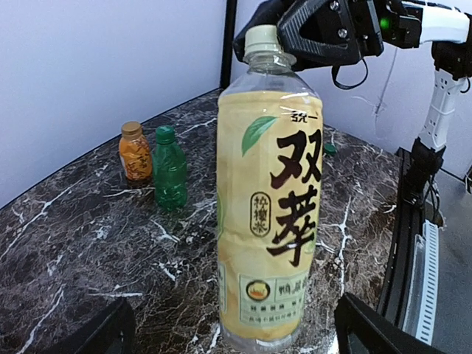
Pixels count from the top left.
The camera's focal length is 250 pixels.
To come at the green cap seen at (x=164, y=133) from its side facing the gripper, should you approach it from its left or right, in the camera's view?
Right

Gripper shoves the green cap seen at (x=164, y=133) sideways, camera view: which way does it go, left or right?
Left

